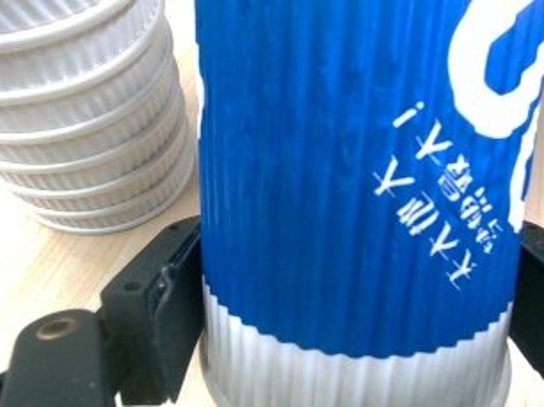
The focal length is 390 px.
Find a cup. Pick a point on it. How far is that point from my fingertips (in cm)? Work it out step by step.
Where the fingertips would meet: at (344, 239), depth ≈ 11.4 cm
Cup: at (376, 95), depth ≈ 5.0 cm
Ahead = object depth - fingertip depth = 5.0 - 11.4 = -6.4 cm
Right of the fingertips ≈ -0.1 cm
Down from the fingertips ≈ -2.3 cm
Distance = sqrt(ahead^2 + right^2 + down^2) = sqrt((-6.4)^2 + (-0.1)^2 + (-2.3)^2) = 6.8 cm
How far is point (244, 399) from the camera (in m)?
0.07
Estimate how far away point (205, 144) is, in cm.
6.6
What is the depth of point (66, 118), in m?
0.11
